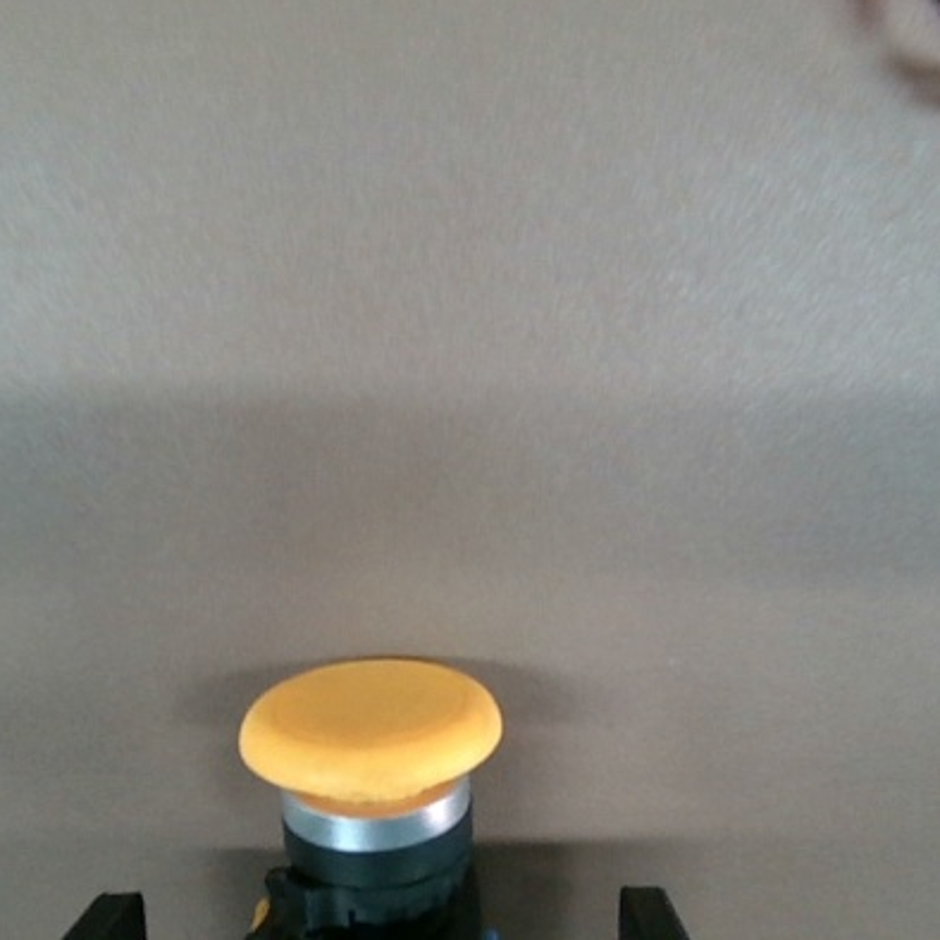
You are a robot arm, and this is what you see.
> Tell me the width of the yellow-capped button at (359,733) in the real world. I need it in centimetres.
About 3.9 centimetres.
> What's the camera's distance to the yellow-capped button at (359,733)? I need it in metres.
About 0.137 metres.
